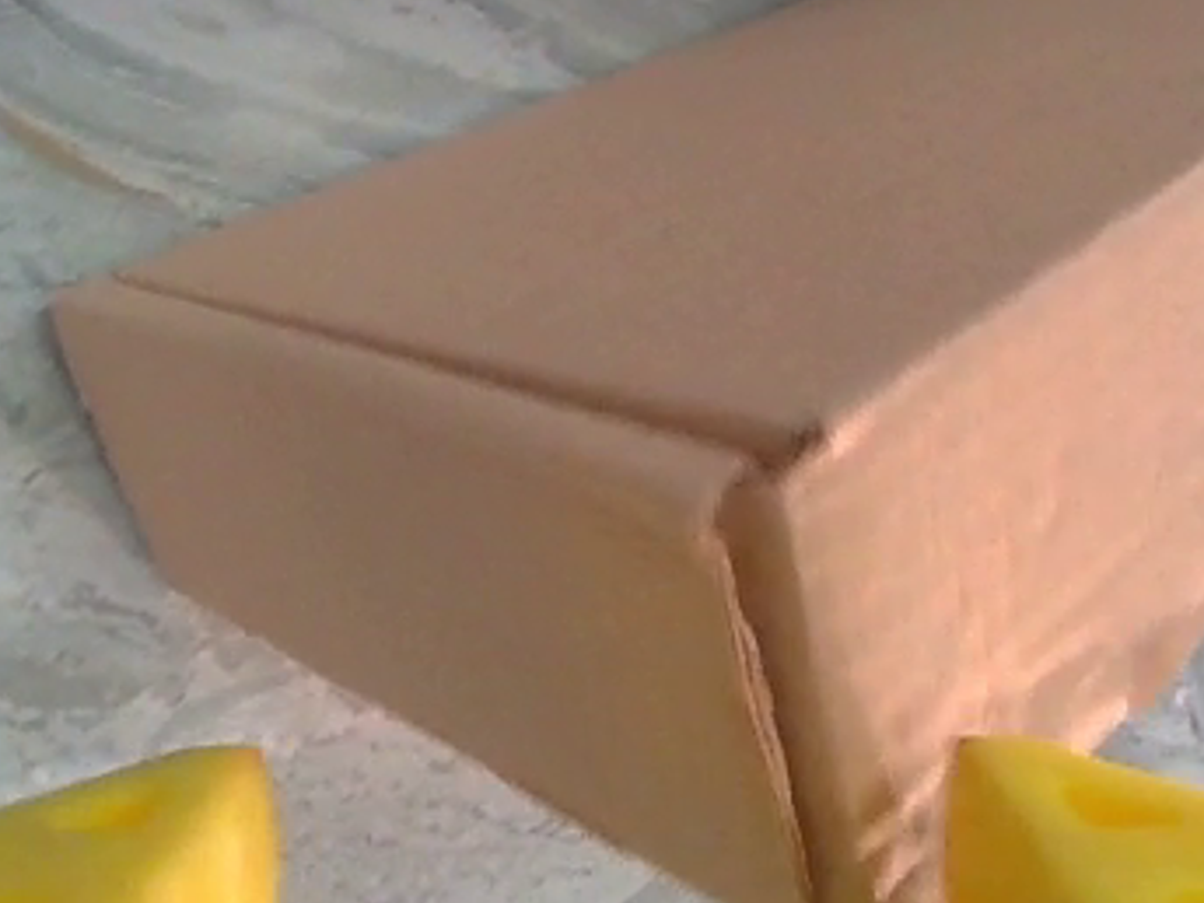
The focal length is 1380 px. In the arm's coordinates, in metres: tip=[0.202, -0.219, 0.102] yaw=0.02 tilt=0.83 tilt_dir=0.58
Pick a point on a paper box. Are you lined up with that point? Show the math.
Paper box: at (848, 232)
Going straight down, the gripper lands at: (78, 582)
Gap right in the image ≈ 0.038 m
Gap up in the image ≈ 0.039 m
Image right, in the arm's axes = (cos(yaw), sin(yaw)) = (cos(0.02), sin(0.02)) = (1.000, 0.020)
Image up, in the arm's axes = (-sin(yaw), cos(yaw)) = (-0.020, 1.000)
Move = gap right × image right + gap up × image up = 0.038 × (1.000, 0.020) + 0.039 × (-0.020, 1.000) = (0.037, 0.040) m
Goal = tip + move = (0.202, -0.219) + (0.037, 0.040) = (0.239, -0.179) m
Length of the move = √(0.037² + 0.040²) = 0.054 m
Lined up (within 0.02 m)? 0.054 ≥ 0.02, so no
